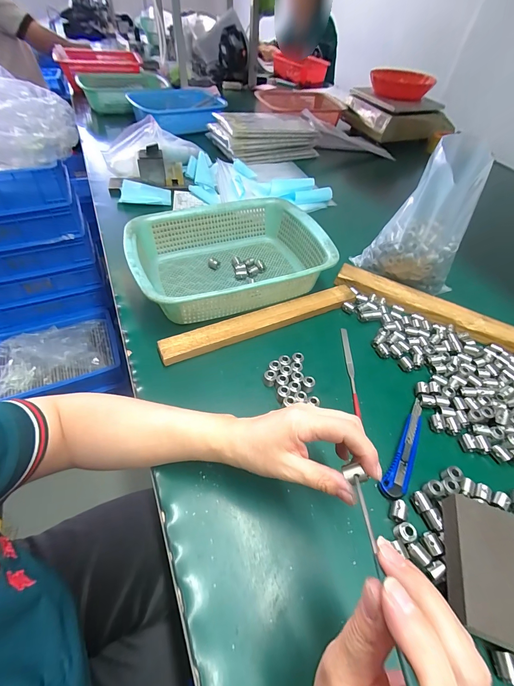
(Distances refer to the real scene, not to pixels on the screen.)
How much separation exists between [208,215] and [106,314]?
0.800 metres

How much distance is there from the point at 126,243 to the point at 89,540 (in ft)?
1.227

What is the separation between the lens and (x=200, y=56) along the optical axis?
4.115ft

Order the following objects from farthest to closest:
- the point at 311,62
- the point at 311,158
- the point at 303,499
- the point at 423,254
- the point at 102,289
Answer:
the point at 311,62, the point at 102,289, the point at 311,158, the point at 423,254, the point at 303,499

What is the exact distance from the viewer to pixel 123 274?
2.014ft

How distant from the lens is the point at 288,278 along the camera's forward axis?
41.3cm

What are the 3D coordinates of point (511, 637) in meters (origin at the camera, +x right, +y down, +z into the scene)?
(0.182, 0.211, 0.220)

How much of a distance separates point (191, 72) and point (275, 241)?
1101 millimetres

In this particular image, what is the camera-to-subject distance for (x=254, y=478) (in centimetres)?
32.2

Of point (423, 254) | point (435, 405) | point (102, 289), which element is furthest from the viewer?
point (102, 289)

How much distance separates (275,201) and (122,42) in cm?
184.0

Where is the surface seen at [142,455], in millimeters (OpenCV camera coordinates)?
(-109, 107, 293)

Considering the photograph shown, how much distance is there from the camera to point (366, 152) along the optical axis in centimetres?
94.4

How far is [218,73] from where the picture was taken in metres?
1.284

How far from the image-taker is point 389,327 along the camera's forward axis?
0.457m

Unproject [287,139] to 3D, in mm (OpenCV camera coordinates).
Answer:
(85, -562, 851)

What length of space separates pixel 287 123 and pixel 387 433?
90.2cm

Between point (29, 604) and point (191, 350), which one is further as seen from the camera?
point (191, 350)

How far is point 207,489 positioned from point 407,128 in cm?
110.4

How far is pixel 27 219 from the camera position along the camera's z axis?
839 mm

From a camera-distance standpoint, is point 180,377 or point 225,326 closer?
point 180,377

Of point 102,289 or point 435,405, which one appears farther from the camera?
point 102,289

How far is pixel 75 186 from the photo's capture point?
1.254 m
